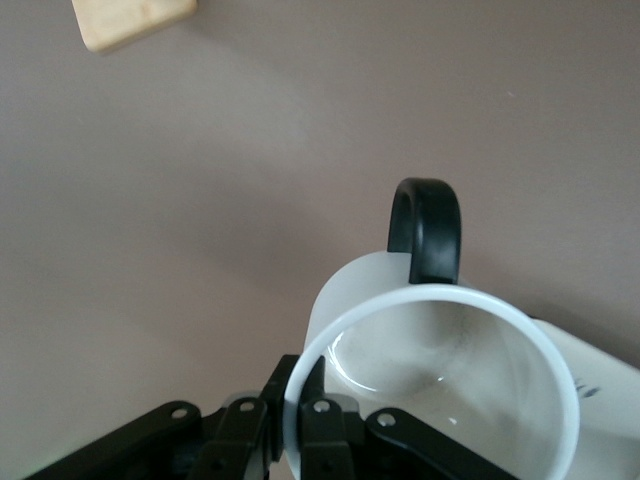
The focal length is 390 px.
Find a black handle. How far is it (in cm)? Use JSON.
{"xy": [425, 230], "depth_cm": 11.8}
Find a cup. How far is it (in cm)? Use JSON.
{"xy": [421, 344], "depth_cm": 19.6}
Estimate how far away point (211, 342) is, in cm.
50.2
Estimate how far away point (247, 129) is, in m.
0.464
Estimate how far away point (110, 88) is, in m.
0.500
